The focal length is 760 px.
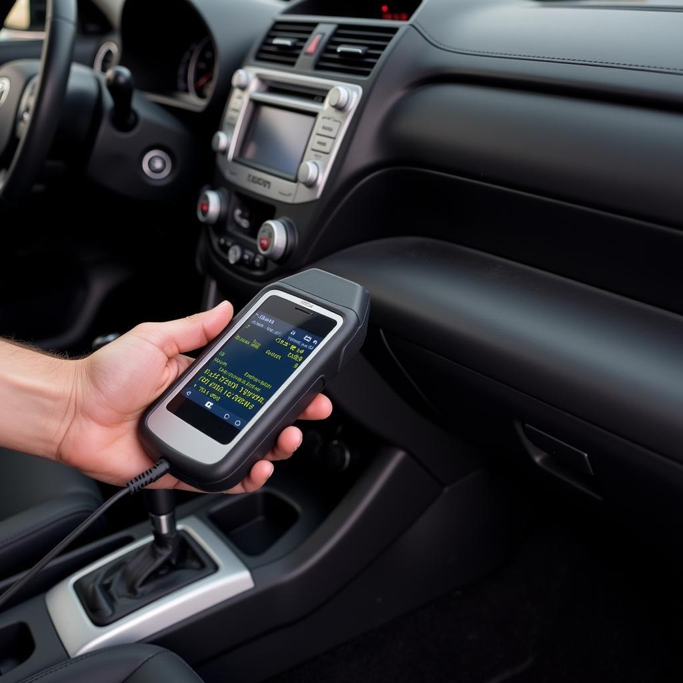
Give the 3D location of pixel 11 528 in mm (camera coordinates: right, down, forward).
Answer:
(-408, 231, 937)

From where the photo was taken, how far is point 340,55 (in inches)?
42.3

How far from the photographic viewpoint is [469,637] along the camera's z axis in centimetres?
134

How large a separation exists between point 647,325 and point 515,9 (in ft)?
1.57

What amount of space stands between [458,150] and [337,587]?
0.67m

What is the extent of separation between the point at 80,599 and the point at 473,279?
2.11 ft

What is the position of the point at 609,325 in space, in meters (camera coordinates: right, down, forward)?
(0.27, -0.02, 0.76)

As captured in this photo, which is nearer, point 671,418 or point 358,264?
point 671,418

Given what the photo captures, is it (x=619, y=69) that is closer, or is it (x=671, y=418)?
(x=671, y=418)

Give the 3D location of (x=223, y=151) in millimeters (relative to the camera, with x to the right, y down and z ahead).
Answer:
(-193, -312, 1239)

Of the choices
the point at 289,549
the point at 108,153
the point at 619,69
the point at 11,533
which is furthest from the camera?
the point at 108,153

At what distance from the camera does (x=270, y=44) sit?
1.24 metres

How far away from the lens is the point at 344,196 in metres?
1.04

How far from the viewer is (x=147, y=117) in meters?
1.39

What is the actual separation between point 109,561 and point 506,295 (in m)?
0.64

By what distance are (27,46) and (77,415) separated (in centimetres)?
136

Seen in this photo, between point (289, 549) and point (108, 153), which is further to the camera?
point (108, 153)

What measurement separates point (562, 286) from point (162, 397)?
46 centimetres

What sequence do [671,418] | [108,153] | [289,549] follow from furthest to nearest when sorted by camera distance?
[108,153] → [289,549] → [671,418]

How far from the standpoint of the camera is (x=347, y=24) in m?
1.11

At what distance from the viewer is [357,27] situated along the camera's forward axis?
3.57ft

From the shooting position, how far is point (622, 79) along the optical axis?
0.77m

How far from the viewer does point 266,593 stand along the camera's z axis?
106 centimetres
